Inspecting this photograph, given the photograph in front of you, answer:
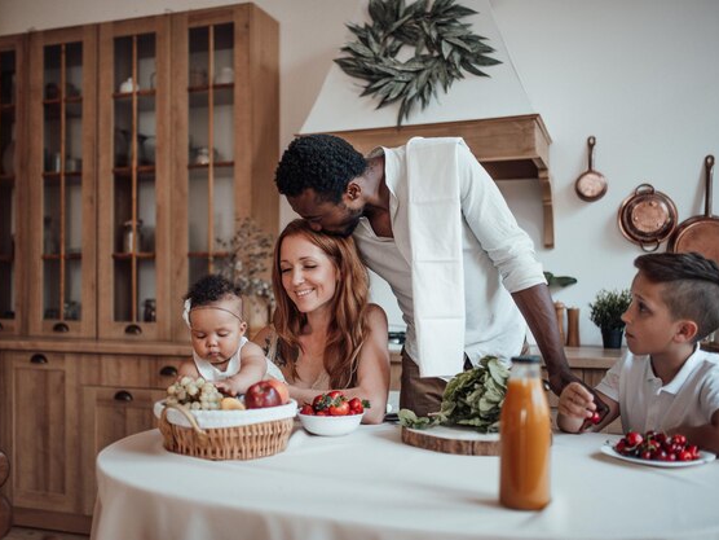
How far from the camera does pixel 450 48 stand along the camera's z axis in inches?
123

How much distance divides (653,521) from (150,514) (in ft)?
2.50

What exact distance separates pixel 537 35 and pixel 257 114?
4.39ft

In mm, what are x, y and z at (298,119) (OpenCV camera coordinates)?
(-309, -754, 3803)

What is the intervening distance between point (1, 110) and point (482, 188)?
3.15 metres

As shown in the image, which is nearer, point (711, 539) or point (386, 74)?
point (711, 539)

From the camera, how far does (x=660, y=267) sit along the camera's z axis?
1.68 meters

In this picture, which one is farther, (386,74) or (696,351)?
(386,74)

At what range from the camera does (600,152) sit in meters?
3.36

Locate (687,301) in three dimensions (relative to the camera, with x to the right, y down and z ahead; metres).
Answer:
(0.71, 0.07, 1.66)

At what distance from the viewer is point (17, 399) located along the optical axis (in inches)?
143

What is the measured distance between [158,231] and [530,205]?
177 centimetres

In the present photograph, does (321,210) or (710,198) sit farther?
(710,198)

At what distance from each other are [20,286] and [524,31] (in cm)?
282

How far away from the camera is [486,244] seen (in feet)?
6.32

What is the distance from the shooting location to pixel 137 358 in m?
3.43

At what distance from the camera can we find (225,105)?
3.63 m

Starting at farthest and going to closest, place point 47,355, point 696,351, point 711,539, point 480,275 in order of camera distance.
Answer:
point 47,355
point 480,275
point 696,351
point 711,539

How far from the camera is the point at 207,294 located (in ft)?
6.01

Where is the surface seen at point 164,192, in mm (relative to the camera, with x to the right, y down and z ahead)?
(-945, -377, 3661)

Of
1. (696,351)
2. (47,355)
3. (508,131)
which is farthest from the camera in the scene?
(47,355)

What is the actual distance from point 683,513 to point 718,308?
28.8 inches

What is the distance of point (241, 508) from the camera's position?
1135 mm
